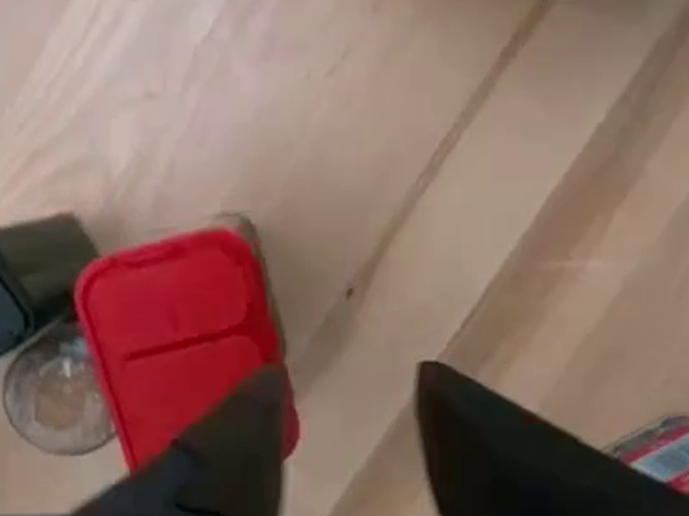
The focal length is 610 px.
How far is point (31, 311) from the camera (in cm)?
15.3
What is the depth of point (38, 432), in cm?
18.1
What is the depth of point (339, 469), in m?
0.249
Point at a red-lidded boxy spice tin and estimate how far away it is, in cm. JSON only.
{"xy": [181, 334], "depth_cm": 15.3}
